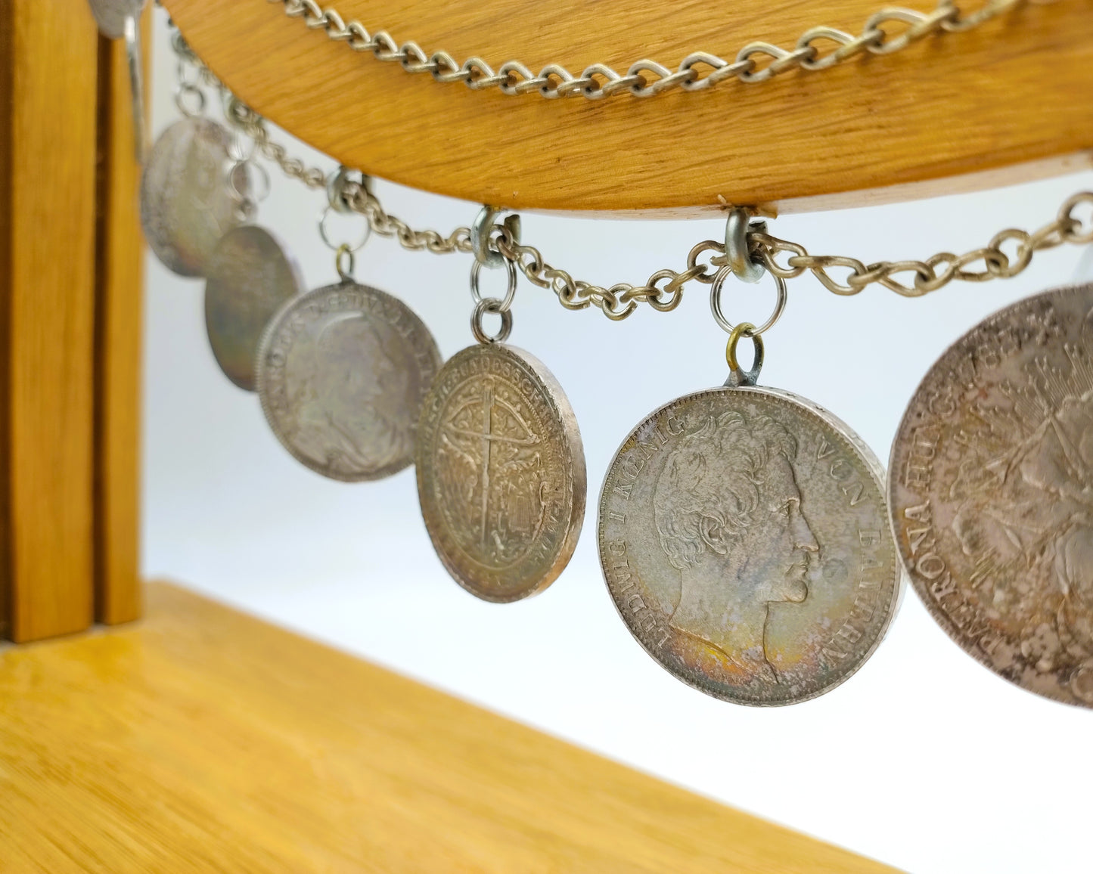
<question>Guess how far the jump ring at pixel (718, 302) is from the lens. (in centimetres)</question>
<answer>About 16.0 centimetres</answer>
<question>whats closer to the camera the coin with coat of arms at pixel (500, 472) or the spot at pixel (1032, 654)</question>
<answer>The spot at pixel (1032, 654)</answer>
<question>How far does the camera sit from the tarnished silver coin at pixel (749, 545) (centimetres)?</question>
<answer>About 15.9 centimetres</answer>
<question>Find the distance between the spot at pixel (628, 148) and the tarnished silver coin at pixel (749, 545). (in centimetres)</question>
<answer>About 4.1 centimetres</answer>
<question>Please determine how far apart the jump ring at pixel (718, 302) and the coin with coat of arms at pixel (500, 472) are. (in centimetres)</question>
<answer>About 3.3 centimetres</answer>
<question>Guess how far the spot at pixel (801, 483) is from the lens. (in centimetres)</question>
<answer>About 15.6 centimetres</answer>
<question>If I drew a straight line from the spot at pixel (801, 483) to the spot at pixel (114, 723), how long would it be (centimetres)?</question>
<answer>About 10.6 centimetres</answer>
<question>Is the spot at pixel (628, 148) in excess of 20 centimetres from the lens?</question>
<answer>No</answer>
